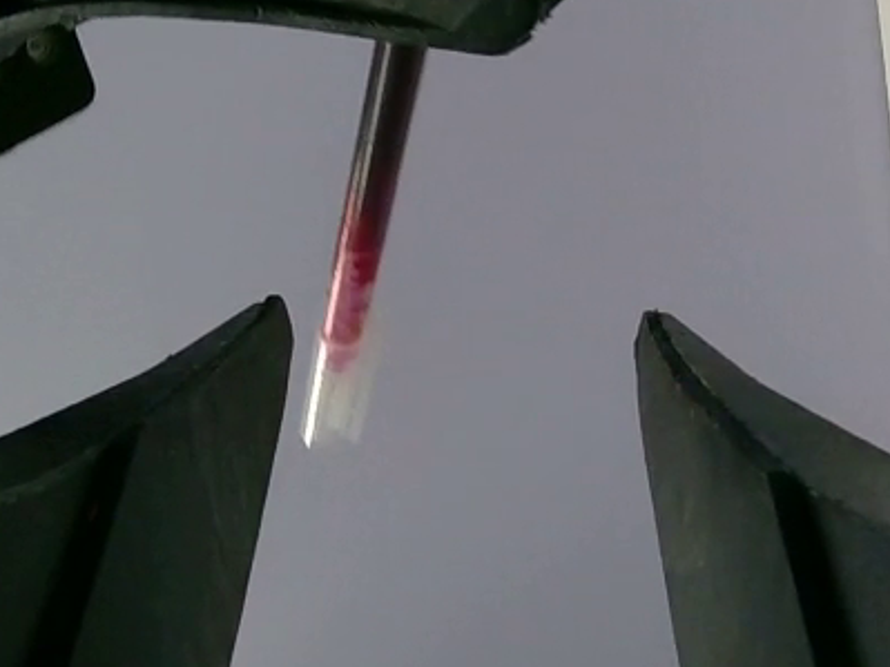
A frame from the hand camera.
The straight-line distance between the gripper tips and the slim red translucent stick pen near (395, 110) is 4 cm.
